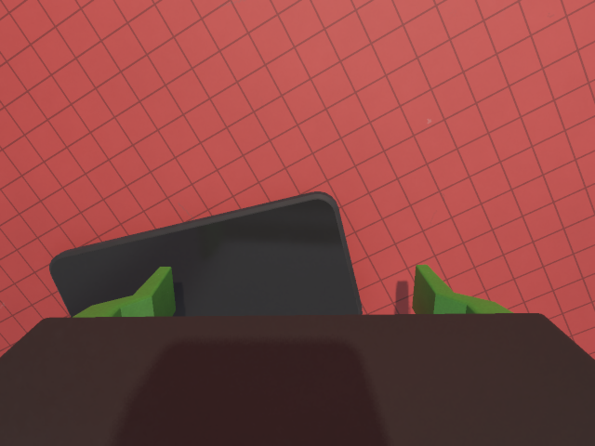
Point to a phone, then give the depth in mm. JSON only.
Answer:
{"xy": [226, 263], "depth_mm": 189}

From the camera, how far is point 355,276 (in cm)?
19.6

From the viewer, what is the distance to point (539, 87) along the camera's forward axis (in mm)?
165

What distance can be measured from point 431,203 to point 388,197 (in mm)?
20

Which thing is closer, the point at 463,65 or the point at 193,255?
the point at 463,65

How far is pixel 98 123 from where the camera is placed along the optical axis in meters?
0.18

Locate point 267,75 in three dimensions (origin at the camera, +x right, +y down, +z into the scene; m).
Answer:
(-0.013, -0.061, 0.170)

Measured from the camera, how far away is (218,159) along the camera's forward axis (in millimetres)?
182

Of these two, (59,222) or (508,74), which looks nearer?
(508,74)

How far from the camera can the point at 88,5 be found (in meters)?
0.17

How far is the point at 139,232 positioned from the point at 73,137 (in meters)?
0.05

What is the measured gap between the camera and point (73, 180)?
0.622 ft

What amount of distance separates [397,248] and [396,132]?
0.175ft

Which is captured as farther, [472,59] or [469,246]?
[469,246]

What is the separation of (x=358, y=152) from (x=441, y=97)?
40mm

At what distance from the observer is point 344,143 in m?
0.18

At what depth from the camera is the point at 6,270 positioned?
0.679 feet

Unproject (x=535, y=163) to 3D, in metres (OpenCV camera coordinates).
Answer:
(0.102, -0.026, 0.174)
